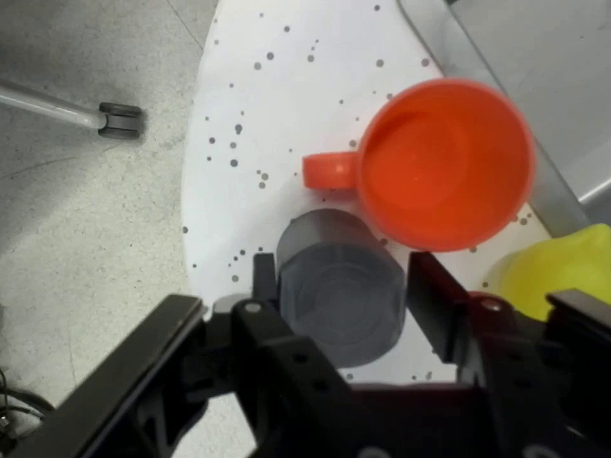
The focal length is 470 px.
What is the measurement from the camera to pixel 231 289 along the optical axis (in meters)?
0.211

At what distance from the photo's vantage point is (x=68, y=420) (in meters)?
0.081

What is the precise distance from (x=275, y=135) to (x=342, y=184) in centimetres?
4.1

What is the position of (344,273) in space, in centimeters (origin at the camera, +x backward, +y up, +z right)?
(-15.4, -1.4, 1.2)

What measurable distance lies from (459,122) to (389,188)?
0.117ft

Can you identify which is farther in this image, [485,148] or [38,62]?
[38,62]

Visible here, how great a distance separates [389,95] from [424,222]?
0.178 feet

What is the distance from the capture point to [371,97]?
0.194 metres

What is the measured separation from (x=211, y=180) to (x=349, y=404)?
0.139 metres

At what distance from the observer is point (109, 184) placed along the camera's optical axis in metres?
0.765

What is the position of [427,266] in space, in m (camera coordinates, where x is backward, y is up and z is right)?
(-0.158, -0.012, 0.040)

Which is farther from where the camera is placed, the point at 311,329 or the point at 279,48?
the point at 279,48

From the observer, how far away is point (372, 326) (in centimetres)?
15.7

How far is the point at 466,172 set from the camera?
18.7 cm

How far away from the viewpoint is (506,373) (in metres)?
0.096

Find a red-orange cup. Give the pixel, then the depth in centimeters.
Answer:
[438, 166], 19.0 centimeters

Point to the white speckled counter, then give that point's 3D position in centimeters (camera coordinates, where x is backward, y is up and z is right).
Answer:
(244, 95), at (-19.4, 5.6, -2.6)

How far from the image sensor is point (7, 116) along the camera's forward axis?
0.747m

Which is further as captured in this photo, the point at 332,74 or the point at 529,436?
the point at 332,74

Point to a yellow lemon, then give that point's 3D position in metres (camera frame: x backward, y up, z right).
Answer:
(568, 267), at (-0.173, -0.014, 0.092)
